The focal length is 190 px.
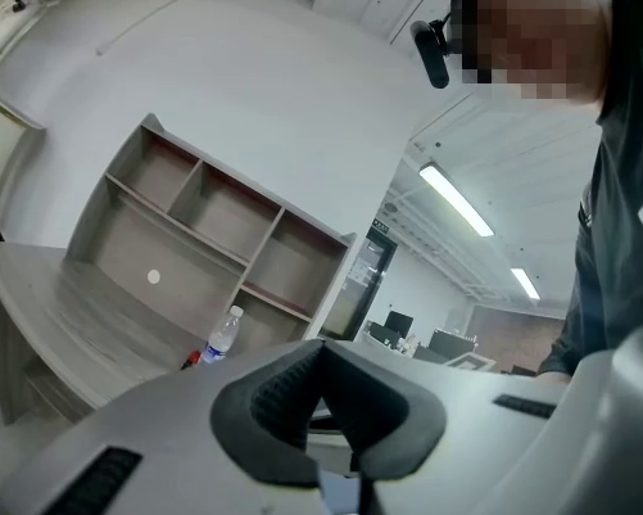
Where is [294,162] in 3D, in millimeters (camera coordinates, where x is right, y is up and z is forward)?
(-106, 373, 707)

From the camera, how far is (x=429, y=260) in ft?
12.061

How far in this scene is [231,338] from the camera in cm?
45.2

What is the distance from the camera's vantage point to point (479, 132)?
1264 mm

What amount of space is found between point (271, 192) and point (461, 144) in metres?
1.958

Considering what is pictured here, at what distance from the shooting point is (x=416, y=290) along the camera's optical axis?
12.800ft

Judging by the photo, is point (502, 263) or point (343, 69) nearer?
point (343, 69)

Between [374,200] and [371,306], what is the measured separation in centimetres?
316.4

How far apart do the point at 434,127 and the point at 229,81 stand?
5.925 feet

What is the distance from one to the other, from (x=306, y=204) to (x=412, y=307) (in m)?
3.952

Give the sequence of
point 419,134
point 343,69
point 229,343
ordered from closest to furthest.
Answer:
point 229,343
point 343,69
point 419,134

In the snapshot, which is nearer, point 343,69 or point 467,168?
point 343,69

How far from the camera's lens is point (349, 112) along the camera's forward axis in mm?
781

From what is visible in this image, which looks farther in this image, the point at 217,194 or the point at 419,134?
the point at 419,134

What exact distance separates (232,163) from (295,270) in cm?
46.5

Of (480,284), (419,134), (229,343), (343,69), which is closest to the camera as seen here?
(229,343)

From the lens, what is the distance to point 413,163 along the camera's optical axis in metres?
1.823

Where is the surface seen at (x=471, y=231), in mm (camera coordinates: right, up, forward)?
(2242, 367, 2458)

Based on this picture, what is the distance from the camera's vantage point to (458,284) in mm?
3923

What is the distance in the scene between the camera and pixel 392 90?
85.8 cm

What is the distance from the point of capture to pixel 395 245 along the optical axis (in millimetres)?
3808

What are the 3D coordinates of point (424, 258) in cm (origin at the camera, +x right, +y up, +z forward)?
(217.6, -3.9, 383.2)

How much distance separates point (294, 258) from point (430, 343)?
2.432 m
